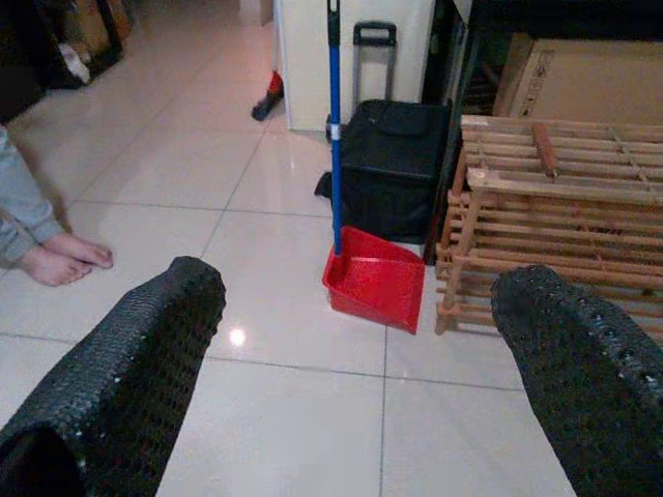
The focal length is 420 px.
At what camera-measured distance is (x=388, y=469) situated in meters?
0.79

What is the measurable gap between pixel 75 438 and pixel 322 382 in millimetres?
904

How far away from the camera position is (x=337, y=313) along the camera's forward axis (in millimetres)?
1040

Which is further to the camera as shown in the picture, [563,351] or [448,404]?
[448,404]

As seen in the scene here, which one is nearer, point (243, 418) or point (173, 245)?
point (243, 418)

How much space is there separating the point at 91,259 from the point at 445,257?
956 millimetres

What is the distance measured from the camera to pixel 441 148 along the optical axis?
0.99 metres

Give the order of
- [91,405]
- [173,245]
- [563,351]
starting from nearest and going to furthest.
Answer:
[91,405] → [563,351] → [173,245]

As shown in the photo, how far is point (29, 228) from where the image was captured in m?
1.13

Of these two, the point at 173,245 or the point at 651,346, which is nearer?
the point at 651,346

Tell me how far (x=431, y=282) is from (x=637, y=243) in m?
0.45

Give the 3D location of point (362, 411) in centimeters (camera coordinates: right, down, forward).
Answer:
(6.6, 34.5, 86.7)

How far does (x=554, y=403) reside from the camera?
3.14 inches

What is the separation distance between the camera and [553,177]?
0.68 m

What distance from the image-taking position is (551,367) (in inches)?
3.15

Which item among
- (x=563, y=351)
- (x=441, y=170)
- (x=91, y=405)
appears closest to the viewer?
(x=91, y=405)

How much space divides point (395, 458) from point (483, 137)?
0.64 meters

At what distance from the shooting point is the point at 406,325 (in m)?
0.98

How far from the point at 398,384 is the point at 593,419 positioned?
88.4 cm

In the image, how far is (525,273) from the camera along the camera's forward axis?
0.09 metres

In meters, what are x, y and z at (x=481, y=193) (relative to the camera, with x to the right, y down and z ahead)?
(0.256, -0.087, 0.711)

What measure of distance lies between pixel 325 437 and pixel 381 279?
419mm

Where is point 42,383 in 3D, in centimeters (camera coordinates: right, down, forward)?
(-4.0, 1.9, 5.9)
